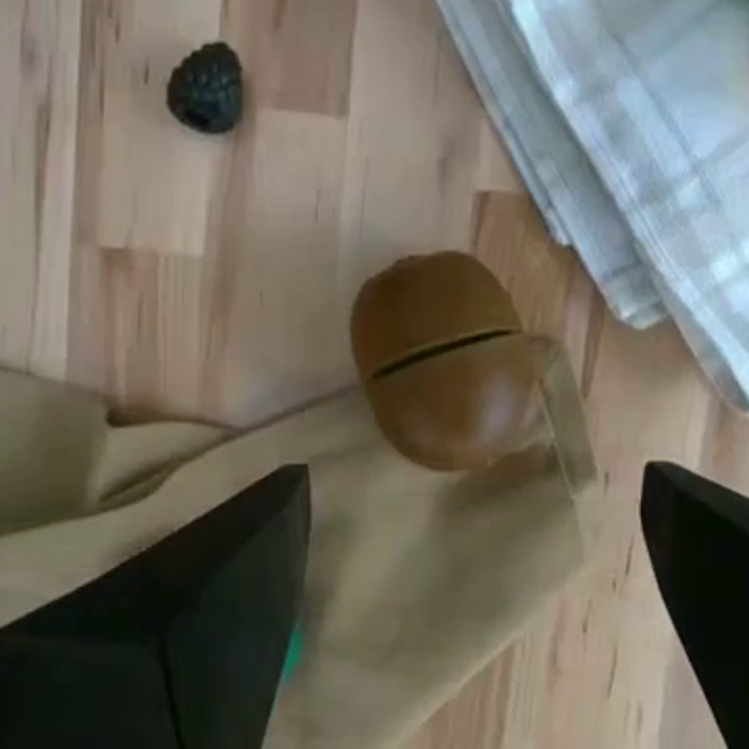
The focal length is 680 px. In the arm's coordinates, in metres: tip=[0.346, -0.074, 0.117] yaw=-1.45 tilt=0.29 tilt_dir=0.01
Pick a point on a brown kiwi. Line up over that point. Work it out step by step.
Brown kiwi: at (446, 385)
Going straight down, the gripper lands at: (451, 421)
Error right in the image ≈ -0.002 m
Error up in the image ≈ 0.010 m
Image right, in the arm's axes = (cos(yaw), sin(yaw)) = (cos(-1.45), sin(-1.45)) = (0.121, -0.993)
Image up, in the arm's axes = (-sin(yaw), cos(yaw)) = (0.993, 0.121)
Move = error right × image right + error up × image up = -0.002 × (0.121, -0.993) + 0.010 × (0.993, 0.121) = (0.010, 0.003) m
Goal = tip + move = (0.346, -0.074) + (0.010, 0.003) = (0.356, -0.071) m
Length of the move = √(0.010² + 0.003²) = 0.010 m
Lined up before moving (within 0.02 m)? 0.010 < 0.02, so yes
